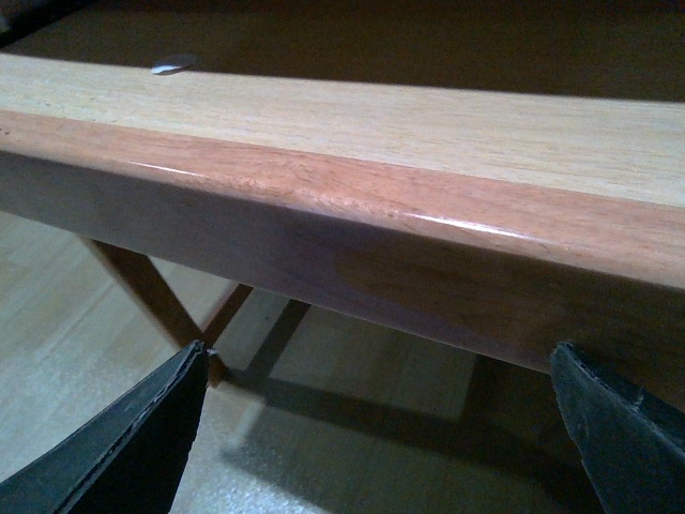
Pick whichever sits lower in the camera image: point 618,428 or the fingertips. point 618,428
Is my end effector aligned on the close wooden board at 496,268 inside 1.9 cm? no
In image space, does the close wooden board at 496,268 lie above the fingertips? yes
